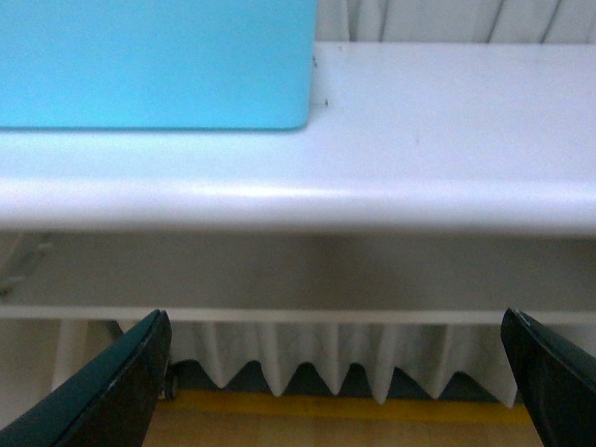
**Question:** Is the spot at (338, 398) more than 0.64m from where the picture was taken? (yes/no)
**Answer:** Yes.

